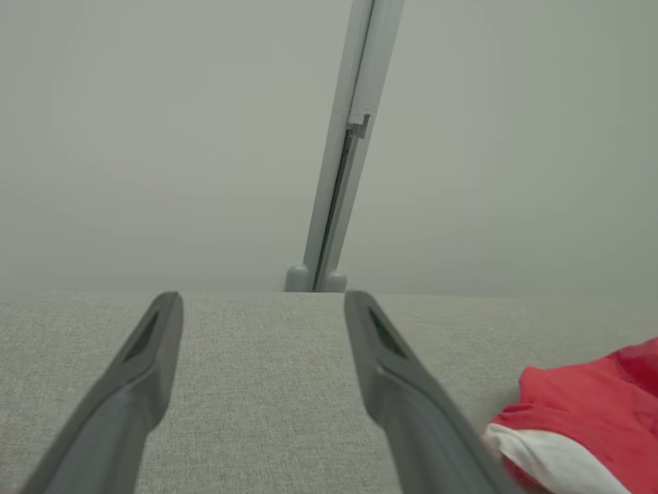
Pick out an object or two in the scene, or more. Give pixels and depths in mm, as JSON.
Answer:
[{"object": "grey post", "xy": [352, 123], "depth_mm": 654}]

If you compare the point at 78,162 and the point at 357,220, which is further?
the point at 357,220

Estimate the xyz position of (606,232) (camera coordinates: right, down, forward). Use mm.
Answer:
(545, -27, 882)

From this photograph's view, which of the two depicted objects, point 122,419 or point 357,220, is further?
point 357,220

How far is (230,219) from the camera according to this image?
2.187ft

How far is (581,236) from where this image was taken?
0.87 meters

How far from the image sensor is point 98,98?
534mm

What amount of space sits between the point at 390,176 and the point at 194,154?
315 mm

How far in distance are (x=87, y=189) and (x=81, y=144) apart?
65 mm

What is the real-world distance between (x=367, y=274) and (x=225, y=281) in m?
0.26

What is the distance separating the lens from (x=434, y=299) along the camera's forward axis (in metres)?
0.46

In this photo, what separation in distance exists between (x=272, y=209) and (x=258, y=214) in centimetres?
2.4

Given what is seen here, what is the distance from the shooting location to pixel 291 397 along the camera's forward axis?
0.26m

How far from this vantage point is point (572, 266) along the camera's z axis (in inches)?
35.46

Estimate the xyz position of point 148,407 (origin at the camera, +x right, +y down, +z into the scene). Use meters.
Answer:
(-0.034, 0.031, 0.073)

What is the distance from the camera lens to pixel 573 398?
0.884 feet

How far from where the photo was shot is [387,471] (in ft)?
0.73

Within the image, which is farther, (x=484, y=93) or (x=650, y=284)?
(x=650, y=284)
